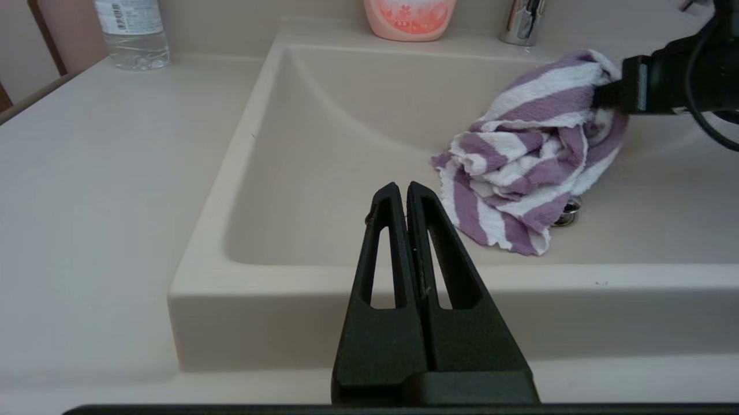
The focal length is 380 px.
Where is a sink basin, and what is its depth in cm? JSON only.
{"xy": [362, 102], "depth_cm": 42.2}
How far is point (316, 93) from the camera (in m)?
0.41
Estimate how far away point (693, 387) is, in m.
0.17
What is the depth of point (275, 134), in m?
0.26
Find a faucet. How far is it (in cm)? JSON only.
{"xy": [519, 30], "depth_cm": 45.6}
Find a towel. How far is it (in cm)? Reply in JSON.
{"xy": [534, 151], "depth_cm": 33.8}
